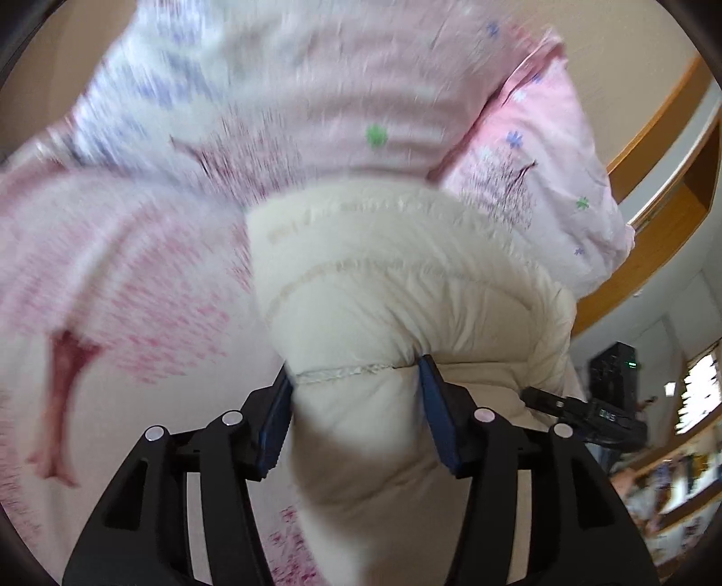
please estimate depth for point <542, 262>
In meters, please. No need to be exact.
That's 0.38 meters.
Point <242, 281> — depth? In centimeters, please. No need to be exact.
It's 20 centimeters away.
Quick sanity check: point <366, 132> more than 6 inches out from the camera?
yes
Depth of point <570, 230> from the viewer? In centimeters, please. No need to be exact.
Roughly 33 centimeters.
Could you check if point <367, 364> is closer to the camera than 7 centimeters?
no
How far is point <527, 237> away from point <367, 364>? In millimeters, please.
Roughly 357 millimeters in a straight line.
